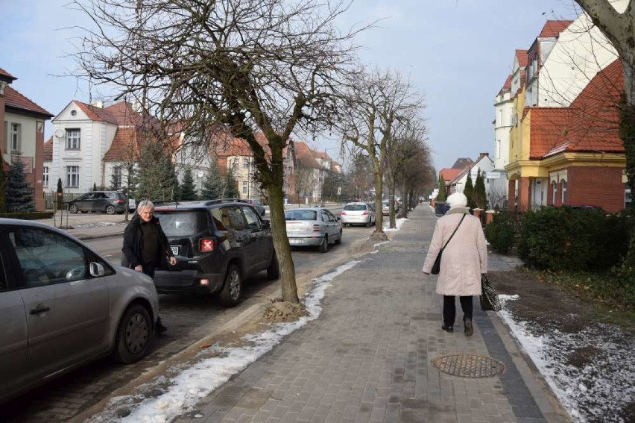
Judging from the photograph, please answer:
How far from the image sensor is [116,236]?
22.4 metres

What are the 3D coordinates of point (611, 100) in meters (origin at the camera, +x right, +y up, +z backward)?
(4.45, 1.68, -8.05)

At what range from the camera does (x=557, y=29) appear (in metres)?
29.2

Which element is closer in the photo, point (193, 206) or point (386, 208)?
point (193, 206)

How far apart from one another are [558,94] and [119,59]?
22.5 feet

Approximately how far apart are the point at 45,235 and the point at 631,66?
6.52m

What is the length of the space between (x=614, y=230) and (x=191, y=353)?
833 cm

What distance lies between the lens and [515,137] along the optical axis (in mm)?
27953

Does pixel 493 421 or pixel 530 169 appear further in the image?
pixel 530 169

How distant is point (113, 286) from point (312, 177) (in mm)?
69957

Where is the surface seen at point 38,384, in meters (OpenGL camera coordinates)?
(-2.14, -1.33, -4.07)

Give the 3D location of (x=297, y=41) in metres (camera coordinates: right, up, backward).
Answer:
(-0.25, 2.14, -6.68)

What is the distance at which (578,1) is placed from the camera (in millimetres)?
6637

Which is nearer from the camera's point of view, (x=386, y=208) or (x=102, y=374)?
(x=102, y=374)

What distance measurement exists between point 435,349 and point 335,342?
109 cm

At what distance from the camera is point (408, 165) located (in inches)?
1688

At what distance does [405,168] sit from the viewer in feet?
140

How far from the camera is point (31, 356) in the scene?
3943 mm

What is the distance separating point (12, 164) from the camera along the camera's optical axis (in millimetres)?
30922

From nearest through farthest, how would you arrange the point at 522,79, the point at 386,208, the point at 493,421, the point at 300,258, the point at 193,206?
the point at 493,421 → the point at 193,206 → the point at 300,258 → the point at 522,79 → the point at 386,208

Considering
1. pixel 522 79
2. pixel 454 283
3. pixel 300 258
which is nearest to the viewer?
pixel 454 283

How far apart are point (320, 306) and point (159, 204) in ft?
10.1

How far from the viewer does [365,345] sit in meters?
5.84
